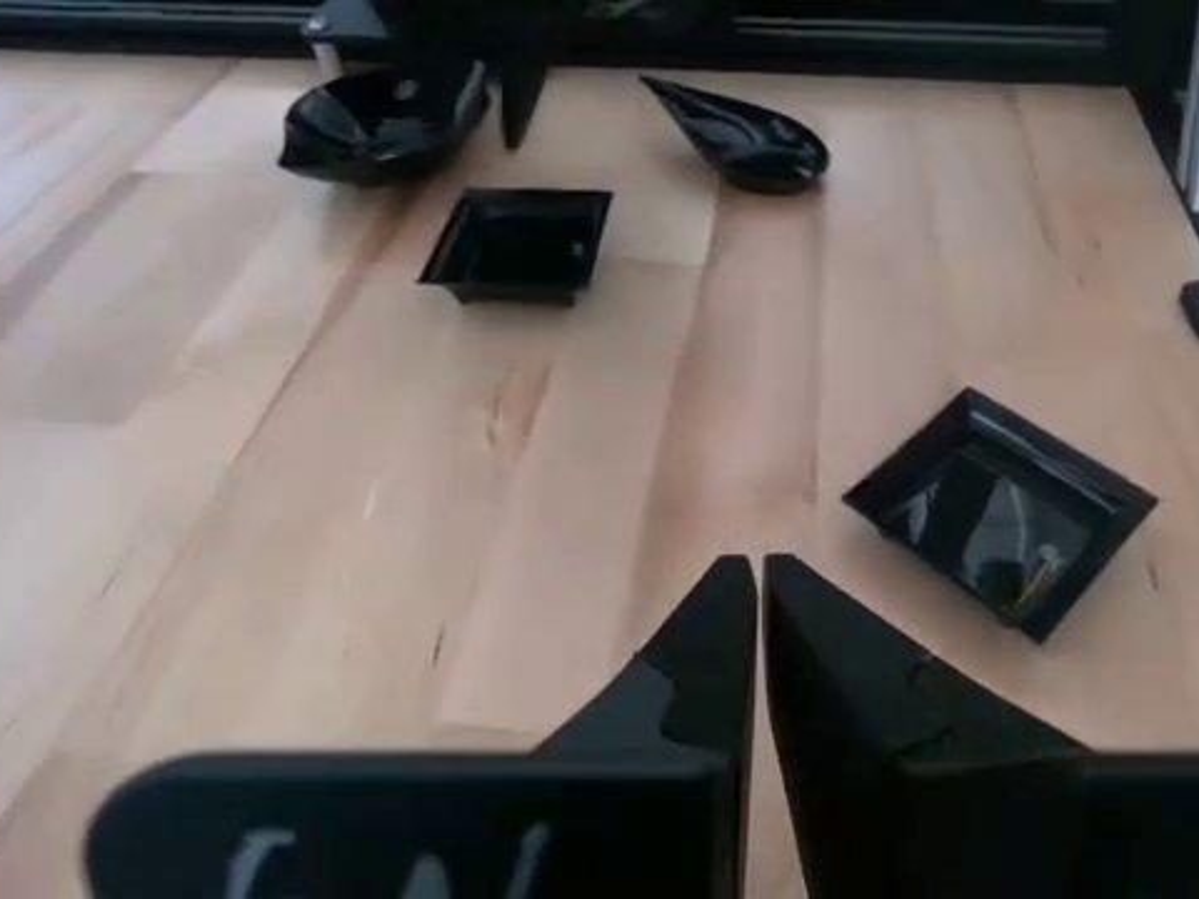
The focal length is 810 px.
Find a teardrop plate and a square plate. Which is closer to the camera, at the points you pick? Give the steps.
Teardrop plate: at (735, 131), depth ≈ 35.5 cm
Square plate: at (1000, 508), depth ≈ 22.2 cm
Comparison: 22.2 < 35.5
Answer: square plate
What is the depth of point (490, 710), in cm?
20.2
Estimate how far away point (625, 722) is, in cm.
6.3
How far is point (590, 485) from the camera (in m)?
0.247
